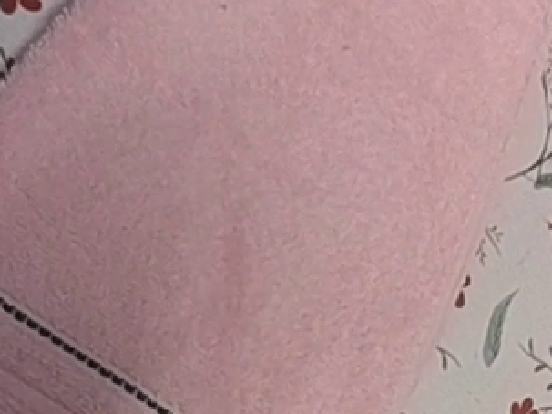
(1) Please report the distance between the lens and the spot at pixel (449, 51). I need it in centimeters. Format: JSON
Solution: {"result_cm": 23.6}
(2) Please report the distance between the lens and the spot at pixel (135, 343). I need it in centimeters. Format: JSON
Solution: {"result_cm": 15.9}
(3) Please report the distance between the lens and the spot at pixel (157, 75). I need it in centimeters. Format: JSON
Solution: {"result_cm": 17.8}
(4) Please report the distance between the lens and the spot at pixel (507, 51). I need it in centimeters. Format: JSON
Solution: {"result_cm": 25.4}
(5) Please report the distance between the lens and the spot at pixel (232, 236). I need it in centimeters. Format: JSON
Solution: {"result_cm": 17.8}
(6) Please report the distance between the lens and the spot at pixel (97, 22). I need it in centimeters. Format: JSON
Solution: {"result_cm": 17.3}
